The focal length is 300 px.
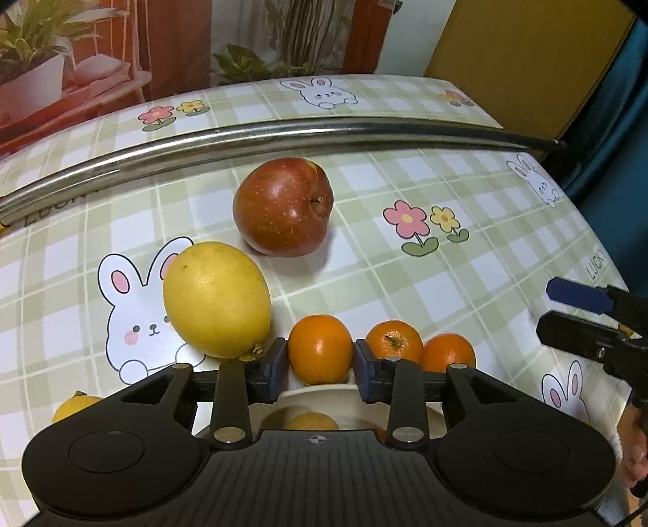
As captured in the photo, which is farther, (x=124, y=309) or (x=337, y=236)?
(x=337, y=236)

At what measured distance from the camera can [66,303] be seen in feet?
0.481

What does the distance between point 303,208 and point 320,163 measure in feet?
0.358

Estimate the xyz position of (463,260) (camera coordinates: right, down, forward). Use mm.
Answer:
(117, -9, 231)

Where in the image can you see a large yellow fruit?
(217, 300)

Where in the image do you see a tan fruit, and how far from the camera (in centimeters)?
(312, 422), 12.6 centimeters

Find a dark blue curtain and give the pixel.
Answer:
(616, 122)

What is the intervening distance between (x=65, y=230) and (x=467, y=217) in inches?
13.76

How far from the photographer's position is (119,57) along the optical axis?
12.34 inches

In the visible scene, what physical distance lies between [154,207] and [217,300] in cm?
12.3

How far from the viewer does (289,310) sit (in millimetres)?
182

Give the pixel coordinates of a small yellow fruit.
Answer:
(75, 408)

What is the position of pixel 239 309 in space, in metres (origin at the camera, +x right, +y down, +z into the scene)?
(-0.036, 0.016, 0.128)

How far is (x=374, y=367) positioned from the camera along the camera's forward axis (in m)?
0.110

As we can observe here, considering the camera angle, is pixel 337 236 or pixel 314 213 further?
pixel 337 236

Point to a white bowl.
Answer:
(433, 415)

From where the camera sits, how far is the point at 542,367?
193 millimetres

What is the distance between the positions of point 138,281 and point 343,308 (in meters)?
0.134

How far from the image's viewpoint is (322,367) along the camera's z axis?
0.134 metres

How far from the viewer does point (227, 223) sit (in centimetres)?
20.3

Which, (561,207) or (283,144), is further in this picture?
(561,207)

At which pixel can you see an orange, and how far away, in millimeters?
[320, 345], 135 millimeters

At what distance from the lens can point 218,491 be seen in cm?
4.1
